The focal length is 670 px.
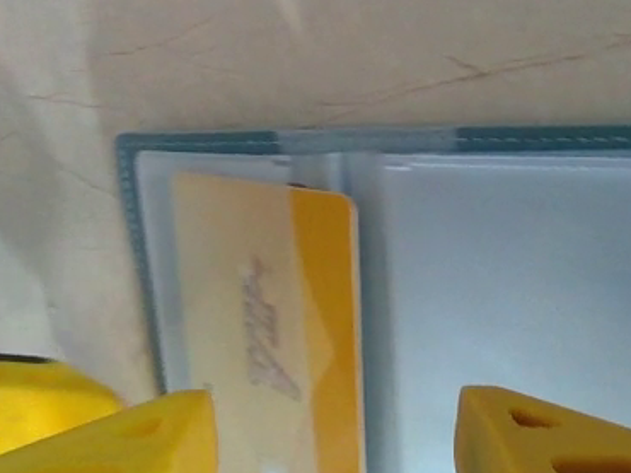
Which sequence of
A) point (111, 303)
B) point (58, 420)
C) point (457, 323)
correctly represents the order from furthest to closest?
point (111, 303), point (58, 420), point (457, 323)

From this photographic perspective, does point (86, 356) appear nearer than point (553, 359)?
No

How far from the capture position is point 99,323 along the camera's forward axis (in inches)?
8.61

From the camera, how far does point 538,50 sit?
0.115m

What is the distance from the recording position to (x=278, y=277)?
15.1 centimetres

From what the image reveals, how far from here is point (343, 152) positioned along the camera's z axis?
138 mm

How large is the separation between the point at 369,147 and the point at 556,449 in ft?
0.252

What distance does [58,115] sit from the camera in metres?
0.205

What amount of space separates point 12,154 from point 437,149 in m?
0.160

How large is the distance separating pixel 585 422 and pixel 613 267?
3.8 cm

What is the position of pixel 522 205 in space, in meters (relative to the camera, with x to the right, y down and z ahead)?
(0.036, -0.005, 0.115)

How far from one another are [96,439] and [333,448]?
8.5 centimetres

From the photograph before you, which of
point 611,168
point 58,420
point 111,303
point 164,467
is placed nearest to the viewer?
point 164,467

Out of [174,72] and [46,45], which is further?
[46,45]

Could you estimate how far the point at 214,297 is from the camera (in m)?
0.165

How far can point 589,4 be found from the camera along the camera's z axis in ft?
0.354

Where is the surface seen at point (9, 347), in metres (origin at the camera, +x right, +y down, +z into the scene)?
(-0.116, 0.042, 0.260)

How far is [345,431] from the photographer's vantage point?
0.494 feet

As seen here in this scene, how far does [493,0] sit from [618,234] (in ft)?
0.152

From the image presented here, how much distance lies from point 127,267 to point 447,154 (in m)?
0.116

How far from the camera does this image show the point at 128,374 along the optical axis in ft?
0.707

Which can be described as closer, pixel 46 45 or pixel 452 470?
pixel 452 470

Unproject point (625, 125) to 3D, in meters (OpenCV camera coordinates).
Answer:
(0.052, -0.018, 0.109)
